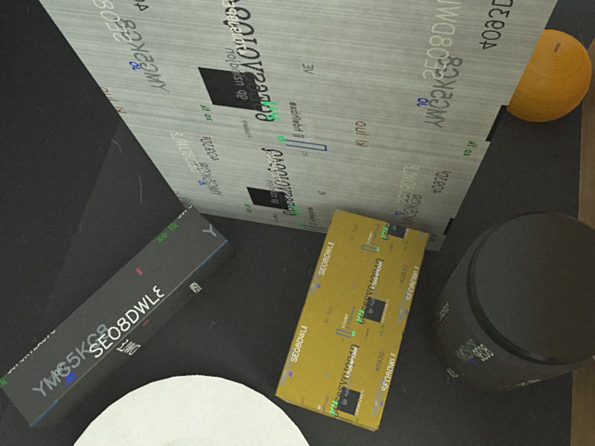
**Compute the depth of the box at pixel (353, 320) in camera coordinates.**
around 37.8 centimetres

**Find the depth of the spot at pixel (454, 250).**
around 46.5 centimetres

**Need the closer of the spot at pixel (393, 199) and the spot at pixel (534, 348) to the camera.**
the spot at pixel (534, 348)

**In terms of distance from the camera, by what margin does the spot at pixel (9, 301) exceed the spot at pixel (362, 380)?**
around 77.3 centimetres

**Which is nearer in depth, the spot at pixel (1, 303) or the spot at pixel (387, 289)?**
the spot at pixel (387, 289)

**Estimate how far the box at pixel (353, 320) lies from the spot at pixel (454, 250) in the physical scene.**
around 13.1 centimetres

